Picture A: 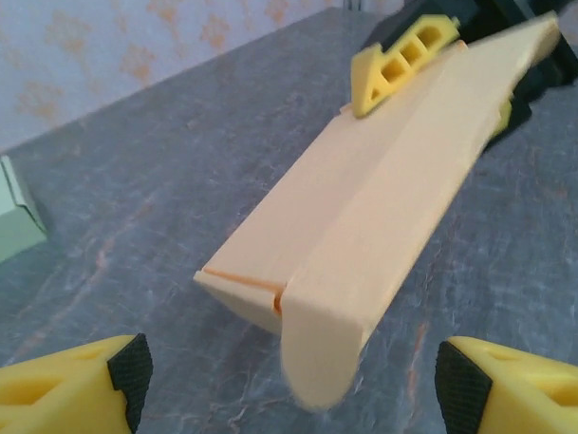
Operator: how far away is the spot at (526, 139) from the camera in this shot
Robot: The distance from the camera to the spot at (526, 139) comes out to 0.380 metres.
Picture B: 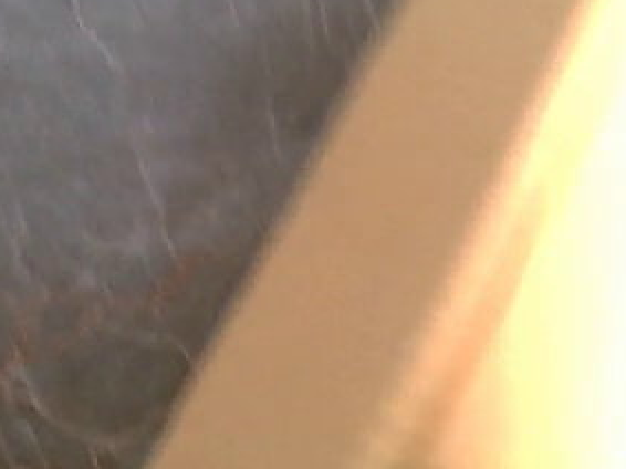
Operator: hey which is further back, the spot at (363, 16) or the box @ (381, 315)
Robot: Between the box @ (381, 315) and the spot at (363, 16), the one that lies farther from the camera is the spot at (363, 16).
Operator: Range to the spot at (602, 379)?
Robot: The spot at (602, 379) is at a depth of 0.106 metres.
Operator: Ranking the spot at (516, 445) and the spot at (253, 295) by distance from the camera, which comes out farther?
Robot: For the spot at (516, 445) versus the spot at (253, 295), the deeper object is the spot at (253, 295).
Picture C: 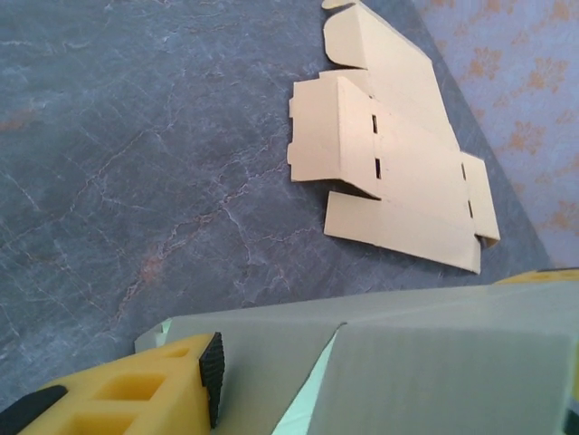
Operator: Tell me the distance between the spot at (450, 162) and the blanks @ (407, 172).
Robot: The blanks @ (407, 172) lie at a distance from the spot at (450, 162) of about 0.086 metres.
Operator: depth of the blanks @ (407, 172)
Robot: The distance from the camera to the blanks @ (407, 172) comes out to 0.325 metres.
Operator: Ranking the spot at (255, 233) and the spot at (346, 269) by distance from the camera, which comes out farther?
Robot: Of the pair the spot at (255, 233) and the spot at (346, 269), the one farther out is the spot at (346, 269).
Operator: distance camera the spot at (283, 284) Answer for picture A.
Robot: The photo places the spot at (283, 284) at a depth of 0.127 metres.
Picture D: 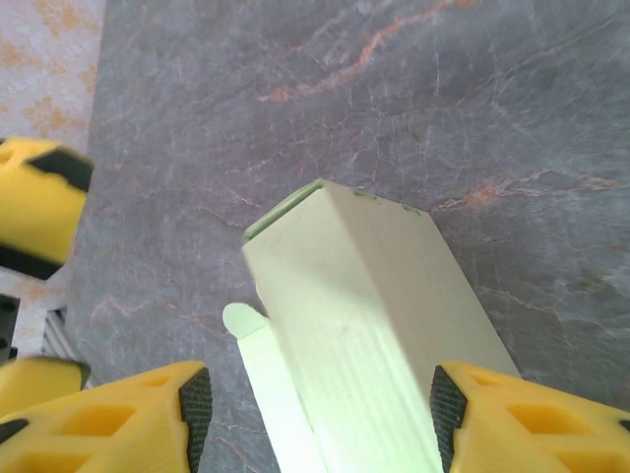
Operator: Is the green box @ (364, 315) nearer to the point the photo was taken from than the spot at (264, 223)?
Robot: Yep.
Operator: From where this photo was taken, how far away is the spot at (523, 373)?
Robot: Along the camera's viewing axis, the spot at (523, 373) is 0.174 metres out.
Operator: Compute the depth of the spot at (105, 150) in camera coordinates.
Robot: The spot at (105, 150) sits 0.493 metres from the camera.
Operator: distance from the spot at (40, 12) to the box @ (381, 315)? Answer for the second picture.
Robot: The segment joining the spot at (40, 12) and the box @ (381, 315) has a length of 0.057 metres.
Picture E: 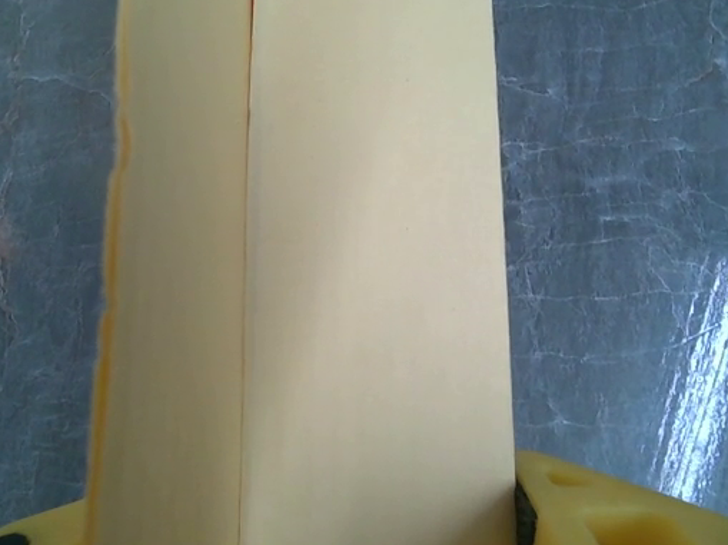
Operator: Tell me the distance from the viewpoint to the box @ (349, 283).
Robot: Relative to the camera, the box @ (349, 283) sits at a depth of 0.074 metres.
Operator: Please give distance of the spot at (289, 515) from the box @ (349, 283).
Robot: The Euclidean distance from the spot at (289, 515) to the box @ (349, 283) measures 0.030 metres.
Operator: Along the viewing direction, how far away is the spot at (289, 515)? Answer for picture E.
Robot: The spot at (289, 515) is at a depth of 0.069 metres.
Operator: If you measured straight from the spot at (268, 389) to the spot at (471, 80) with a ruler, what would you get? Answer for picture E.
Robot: Measured in 3D, the distance from the spot at (268, 389) to the spot at (471, 80) is 0.052 metres.
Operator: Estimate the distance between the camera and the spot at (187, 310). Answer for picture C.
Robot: Judging by eye, the spot at (187, 310) is 0.195 metres from the camera.
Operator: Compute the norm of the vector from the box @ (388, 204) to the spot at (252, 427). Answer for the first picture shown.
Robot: The direct distance between the box @ (388, 204) and the spot at (252, 427) works out to 0.161 metres.
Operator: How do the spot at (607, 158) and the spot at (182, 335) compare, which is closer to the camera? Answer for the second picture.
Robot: Between the spot at (182, 335) and the spot at (607, 158), the nearer to the camera turns out to be the spot at (607, 158).
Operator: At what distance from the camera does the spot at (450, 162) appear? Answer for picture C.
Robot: The distance from the camera to the spot at (450, 162) comes out to 0.379 metres.
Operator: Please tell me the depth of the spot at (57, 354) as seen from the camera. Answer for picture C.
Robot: Looking through the camera, the spot at (57, 354) is about 0.155 metres away.
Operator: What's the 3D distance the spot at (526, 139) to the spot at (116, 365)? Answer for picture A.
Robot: Between the spot at (526, 139) and the spot at (116, 365), the distance is 0.427 metres.
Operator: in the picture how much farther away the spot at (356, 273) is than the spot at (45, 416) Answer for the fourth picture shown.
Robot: The additional distance from the camera to the spot at (356, 273), beyond the spot at (45, 416), is 0.048 metres.
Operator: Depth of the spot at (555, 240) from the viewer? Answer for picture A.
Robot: Measured from the camera, the spot at (555, 240) is 0.284 metres away.
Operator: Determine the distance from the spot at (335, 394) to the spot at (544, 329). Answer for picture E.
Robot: A string stretched from the spot at (335, 394) to the spot at (544, 329) would measure 0.123 metres.
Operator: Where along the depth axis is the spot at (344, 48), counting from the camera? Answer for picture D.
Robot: Measured from the camera, the spot at (344, 48) is 0.243 metres away.
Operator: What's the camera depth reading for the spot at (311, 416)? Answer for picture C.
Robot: The spot at (311, 416) is at a depth of 0.078 metres.
